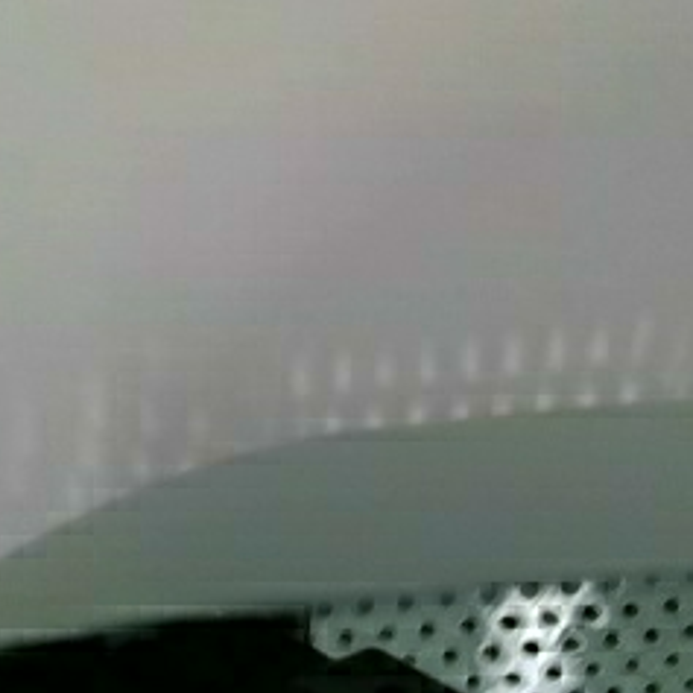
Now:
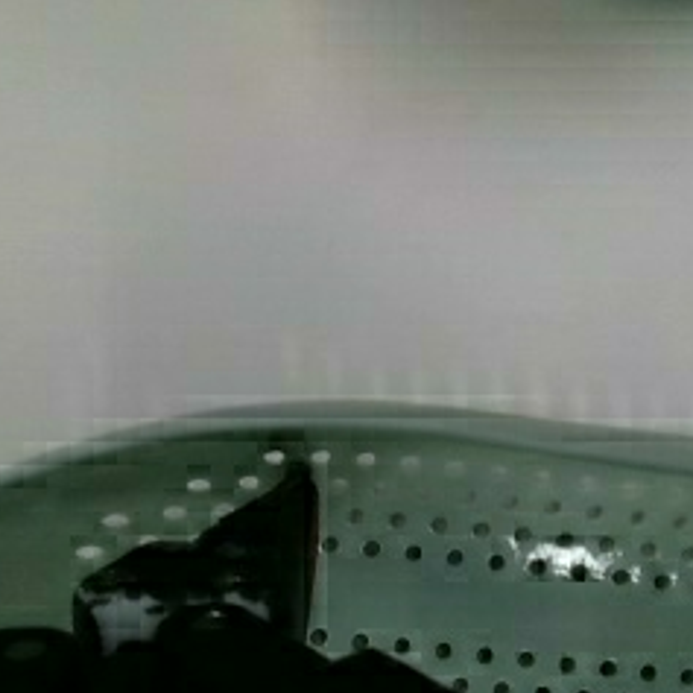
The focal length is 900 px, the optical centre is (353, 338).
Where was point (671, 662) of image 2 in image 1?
out of view
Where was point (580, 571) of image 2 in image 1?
out of view
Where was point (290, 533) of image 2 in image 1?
on the gripper
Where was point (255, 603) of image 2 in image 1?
on the gripper
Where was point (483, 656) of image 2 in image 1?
out of view
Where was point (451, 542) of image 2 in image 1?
out of view
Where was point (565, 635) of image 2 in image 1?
out of view
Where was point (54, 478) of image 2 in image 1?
out of view
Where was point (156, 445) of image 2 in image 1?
out of view
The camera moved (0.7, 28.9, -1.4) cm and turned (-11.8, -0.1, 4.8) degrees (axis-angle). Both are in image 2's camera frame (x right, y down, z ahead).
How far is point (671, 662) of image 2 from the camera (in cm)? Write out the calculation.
Same point in image 1: out of view, so can't triangulate
Estimated depth ~ 18.6 cm
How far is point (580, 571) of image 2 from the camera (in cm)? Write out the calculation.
Same point in image 1: out of view, so can't triangulate
Estimated depth ~ 18.9 cm
